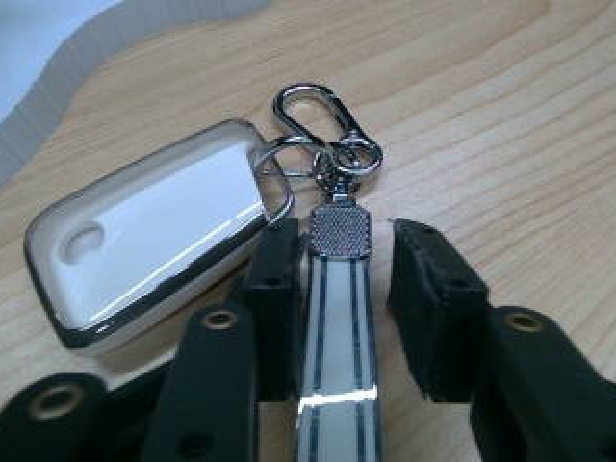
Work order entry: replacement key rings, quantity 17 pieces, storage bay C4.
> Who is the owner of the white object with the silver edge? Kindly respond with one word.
Unknown
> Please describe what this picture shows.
Black gripper fingers are positioned around a pale strap with metal fittings, which is attached to a white, silver-edged fob on a wood-grain surface.
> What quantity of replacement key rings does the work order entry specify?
17 pieces
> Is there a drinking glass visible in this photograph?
No, there is not.
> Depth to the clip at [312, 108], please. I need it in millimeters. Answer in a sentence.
The camera is separated from the clip at [312, 108] by 141 millimetres.
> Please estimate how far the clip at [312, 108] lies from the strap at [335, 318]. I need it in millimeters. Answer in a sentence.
From the clip at [312, 108] to the strap at [335, 318] it is 84 millimetres.
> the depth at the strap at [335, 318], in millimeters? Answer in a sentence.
From the viewpoint of this photo, the strap at [335, 318] is 81 millimetres away.
